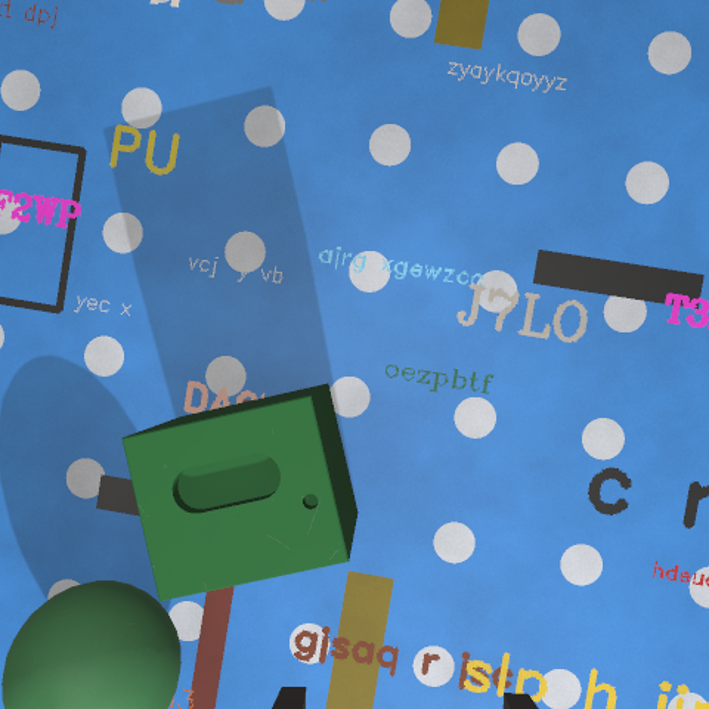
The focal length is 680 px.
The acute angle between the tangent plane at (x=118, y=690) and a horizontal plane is 37 degrees.
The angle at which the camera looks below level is 87 degrees.
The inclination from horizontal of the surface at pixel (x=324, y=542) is 0 degrees.
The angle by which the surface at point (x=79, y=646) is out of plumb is 52 degrees.
